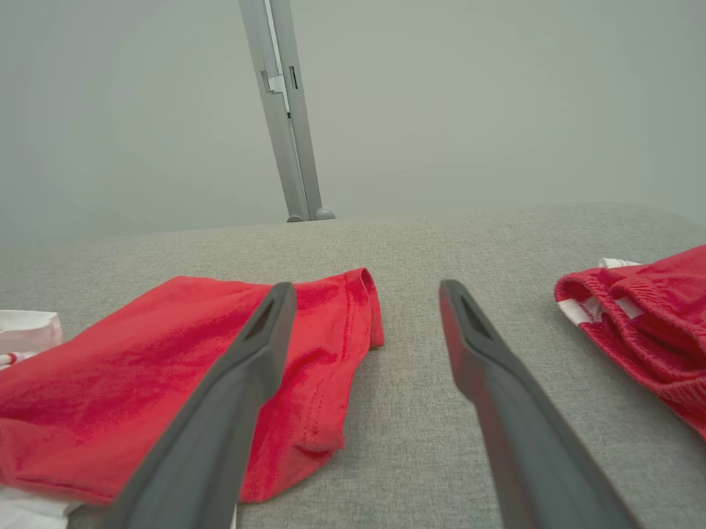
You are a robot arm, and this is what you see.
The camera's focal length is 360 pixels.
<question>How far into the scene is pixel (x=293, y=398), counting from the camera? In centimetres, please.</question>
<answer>17.6 centimetres.</answer>
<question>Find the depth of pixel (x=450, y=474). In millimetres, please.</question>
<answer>168 millimetres.</answer>
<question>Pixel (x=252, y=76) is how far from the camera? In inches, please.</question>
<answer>23.4 inches.</answer>
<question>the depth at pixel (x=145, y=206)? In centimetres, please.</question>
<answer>73.3 centimetres.</answer>
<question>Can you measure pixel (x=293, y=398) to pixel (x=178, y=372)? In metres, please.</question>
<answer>0.067 metres.</answer>
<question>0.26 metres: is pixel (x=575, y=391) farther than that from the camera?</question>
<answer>No.</answer>
